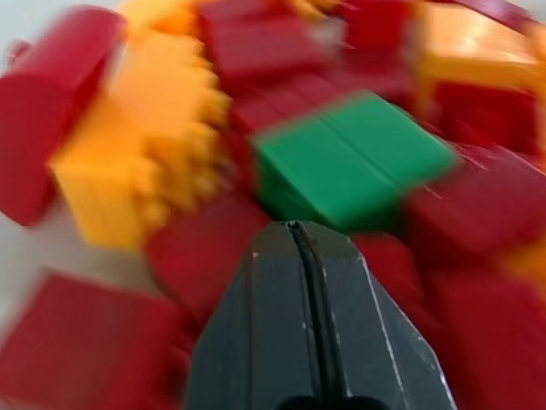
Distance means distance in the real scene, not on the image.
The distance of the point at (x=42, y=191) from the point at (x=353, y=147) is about 8.1 cm.
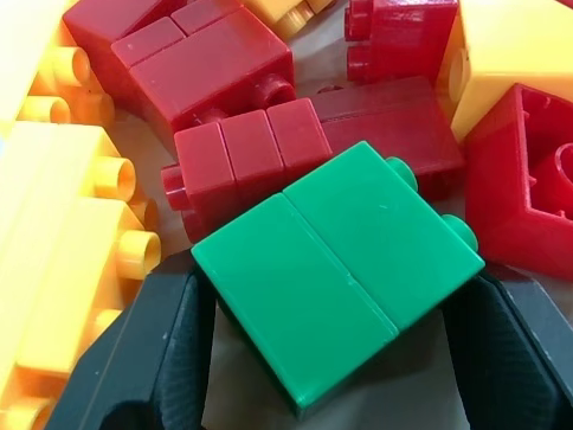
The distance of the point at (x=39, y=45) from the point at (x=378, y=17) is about 7.8 cm.
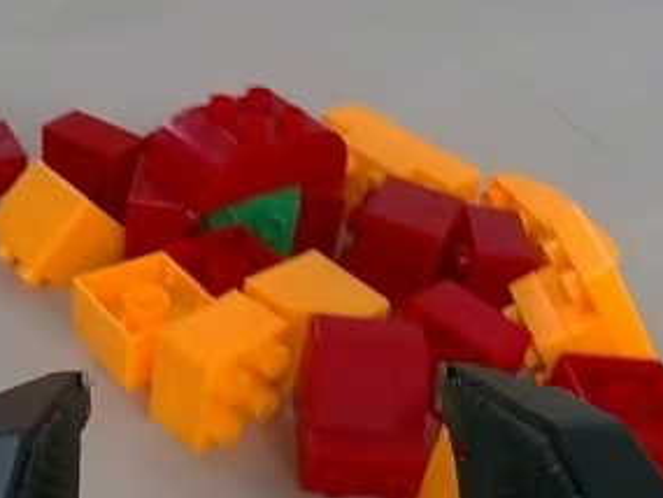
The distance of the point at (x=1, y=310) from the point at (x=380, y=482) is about 12.3 cm.
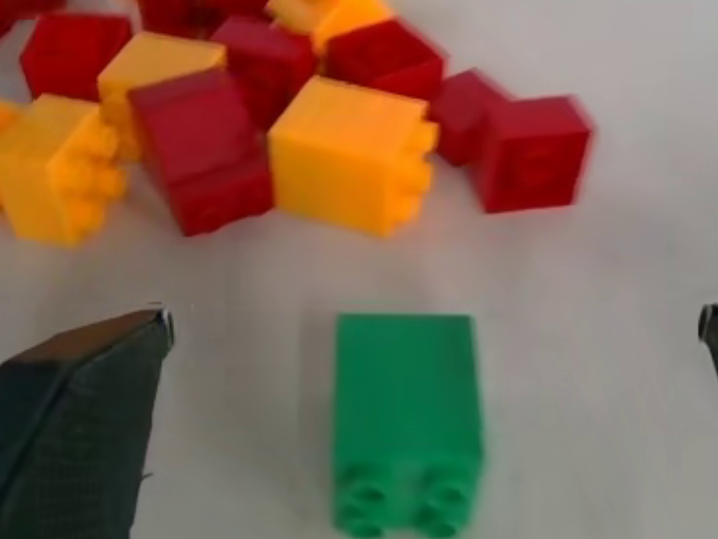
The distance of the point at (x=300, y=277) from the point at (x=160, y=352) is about 12.8 cm.
